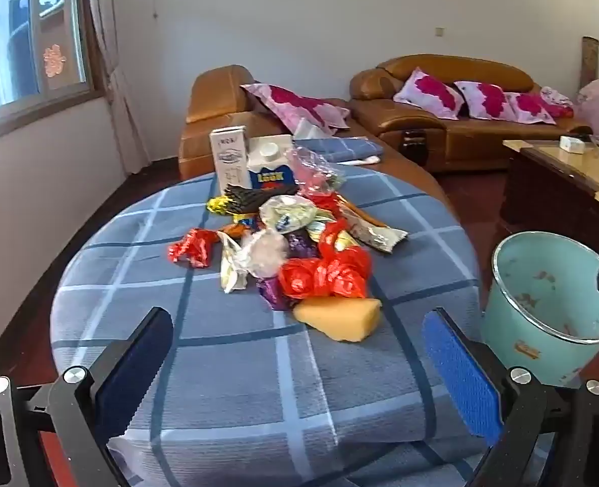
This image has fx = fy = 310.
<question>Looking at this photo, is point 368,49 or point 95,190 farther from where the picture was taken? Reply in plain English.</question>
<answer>Point 368,49 is more distant.</answer>
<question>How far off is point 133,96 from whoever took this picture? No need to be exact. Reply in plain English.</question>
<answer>Somewhere near 7 feet.</answer>
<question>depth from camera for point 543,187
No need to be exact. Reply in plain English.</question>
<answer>4 feet.</answer>
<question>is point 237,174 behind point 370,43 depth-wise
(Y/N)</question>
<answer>N</answer>
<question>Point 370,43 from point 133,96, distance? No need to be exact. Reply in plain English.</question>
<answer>The distance is about 7 feet.</answer>
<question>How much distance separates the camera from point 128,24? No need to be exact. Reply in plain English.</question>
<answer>Estimated at 6 feet.</answer>
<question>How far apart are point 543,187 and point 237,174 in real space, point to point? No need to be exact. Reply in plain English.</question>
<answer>My estimate is 5 feet.</answer>
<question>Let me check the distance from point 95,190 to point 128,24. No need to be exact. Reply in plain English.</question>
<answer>My estimate is 5 feet.</answer>
